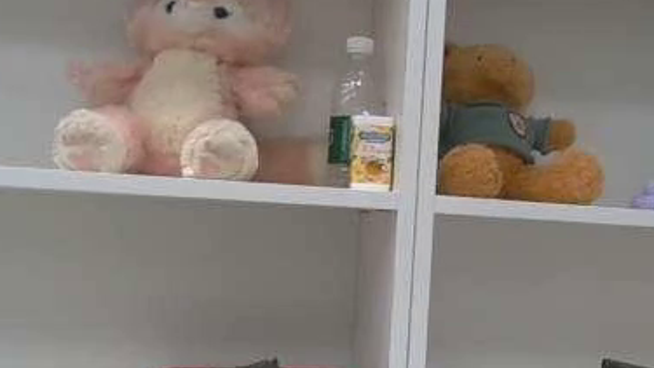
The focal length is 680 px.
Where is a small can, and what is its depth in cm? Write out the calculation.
Pixel: (372, 131)
Edges: (369, 189), (373, 115)
Size in pixels = √((373 − 369)² + (189 − 115)²) = 74 px
Actual size ≈ 7.7 cm
Depth = focal length × actual size / size in pixels = 680 × 7.7 / 74 = 70.8 cm
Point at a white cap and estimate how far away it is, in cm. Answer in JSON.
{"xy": [356, 44], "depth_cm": 78.4}
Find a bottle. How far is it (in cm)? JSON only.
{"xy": [356, 93], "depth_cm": 77.6}
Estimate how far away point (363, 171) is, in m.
0.714
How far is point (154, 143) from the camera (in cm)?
72.4
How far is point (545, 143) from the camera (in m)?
0.880
